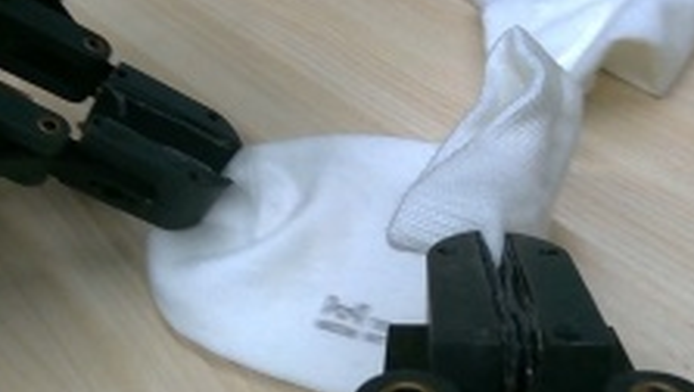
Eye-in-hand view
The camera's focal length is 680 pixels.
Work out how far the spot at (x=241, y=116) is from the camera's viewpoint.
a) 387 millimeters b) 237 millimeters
b
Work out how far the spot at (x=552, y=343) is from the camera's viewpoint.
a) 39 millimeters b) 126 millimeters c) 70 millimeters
c
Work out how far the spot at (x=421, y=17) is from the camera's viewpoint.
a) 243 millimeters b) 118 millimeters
a
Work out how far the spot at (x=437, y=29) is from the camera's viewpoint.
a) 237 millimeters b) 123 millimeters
a
